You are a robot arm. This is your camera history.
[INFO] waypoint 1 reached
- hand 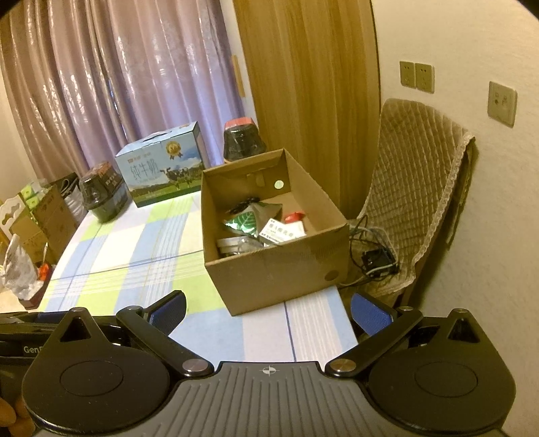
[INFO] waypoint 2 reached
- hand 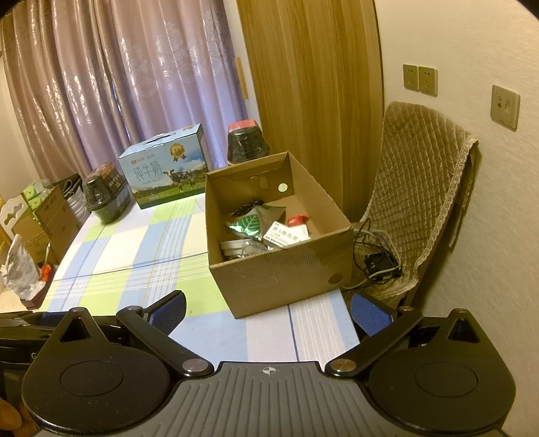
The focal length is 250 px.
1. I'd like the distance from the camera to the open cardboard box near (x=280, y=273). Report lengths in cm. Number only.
36.6
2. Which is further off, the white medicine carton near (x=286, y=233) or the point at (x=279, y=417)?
white medicine carton near (x=286, y=233)
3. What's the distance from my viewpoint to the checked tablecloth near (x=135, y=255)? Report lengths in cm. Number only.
60.7
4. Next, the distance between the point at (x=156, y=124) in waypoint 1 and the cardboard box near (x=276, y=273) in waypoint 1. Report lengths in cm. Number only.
156.0
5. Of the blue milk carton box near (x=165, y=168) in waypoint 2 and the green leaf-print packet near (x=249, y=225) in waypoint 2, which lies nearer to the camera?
green leaf-print packet
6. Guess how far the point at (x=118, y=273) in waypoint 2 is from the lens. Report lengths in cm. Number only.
56.2
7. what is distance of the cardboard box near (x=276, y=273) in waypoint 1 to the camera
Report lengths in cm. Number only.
37.1
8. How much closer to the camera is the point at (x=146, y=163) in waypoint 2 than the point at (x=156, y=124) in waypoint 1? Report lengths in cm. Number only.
78.3
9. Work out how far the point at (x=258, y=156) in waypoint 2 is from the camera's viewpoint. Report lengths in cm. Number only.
68.6
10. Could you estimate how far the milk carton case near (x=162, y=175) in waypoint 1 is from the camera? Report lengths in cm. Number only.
73.0
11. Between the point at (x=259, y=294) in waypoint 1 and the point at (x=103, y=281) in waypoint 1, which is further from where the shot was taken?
point at (x=103, y=281) in waypoint 1
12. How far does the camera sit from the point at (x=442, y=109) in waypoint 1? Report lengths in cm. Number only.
53.7
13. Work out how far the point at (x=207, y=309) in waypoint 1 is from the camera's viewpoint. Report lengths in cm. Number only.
43.5
